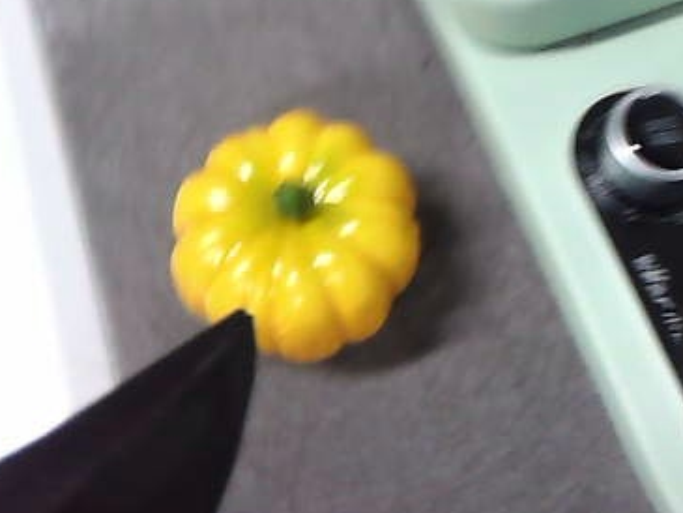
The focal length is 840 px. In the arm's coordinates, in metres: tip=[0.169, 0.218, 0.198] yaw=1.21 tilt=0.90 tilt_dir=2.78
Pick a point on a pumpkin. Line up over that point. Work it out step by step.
Pumpkin: pixel (296, 231)
Going straight down, the gripper lands at: (460, 496)
Error right in the image ≈ -0.053 m
Error up in the image ≈ 0.069 m
Image right, in the arm's axes = (cos(yaw), sin(yaw)) = (cos(1.21), sin(1.21)) = (0.353, 0.936)
Image up, in the arm's axes = (-sin(yaw), cos(yaw)) = (-0.936, 0.353)
Move = error right * image right + error up * image up = -0.053 * (0.353, 0.936) + 0.069 * (-0.936, 0.353) = (-0.083, -0.025) m
New position = tip + move = (0.169, 0.218) + (-0.083, -0.025) = (0.086, 0.193) m
Distance to move = sqrt((-0.083)^2 + (-0.025)^2) = 0.087 m
Lined up to begin with (within 0.02 m)? 0.087 >= 0.02, so no
